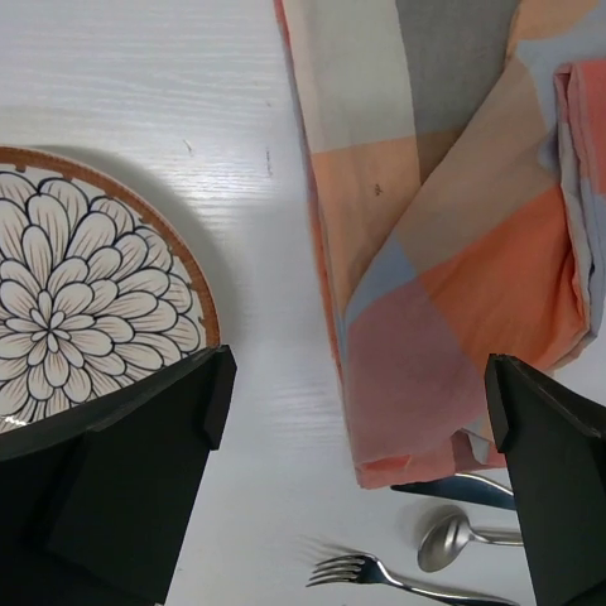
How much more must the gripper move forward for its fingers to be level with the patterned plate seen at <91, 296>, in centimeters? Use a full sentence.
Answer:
Along the gripper's pointing direction, the patterned plate seen at <91, 296> lies ahead of the fingertips by 10.5 cm.
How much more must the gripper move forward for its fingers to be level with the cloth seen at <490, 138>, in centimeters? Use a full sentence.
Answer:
Along the gripper's pointing direction, the cloth seen at <490, 138> lies ahead of the fingertips by 16.9 cm.
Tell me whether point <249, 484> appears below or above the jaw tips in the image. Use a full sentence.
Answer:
In the image, point <249, 484> is below the jaw tips.
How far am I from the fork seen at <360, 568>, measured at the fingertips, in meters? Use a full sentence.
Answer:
Measured from the fingertips, the fork seen at <360, 568> is 0.293 m away.
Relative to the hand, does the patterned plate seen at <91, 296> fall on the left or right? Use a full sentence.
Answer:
In this image, the patterned plate seen at <91, 296> sits on the gripper's left.
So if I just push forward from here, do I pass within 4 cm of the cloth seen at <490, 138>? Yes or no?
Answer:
No.
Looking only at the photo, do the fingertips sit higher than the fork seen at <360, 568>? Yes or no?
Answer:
Yes.
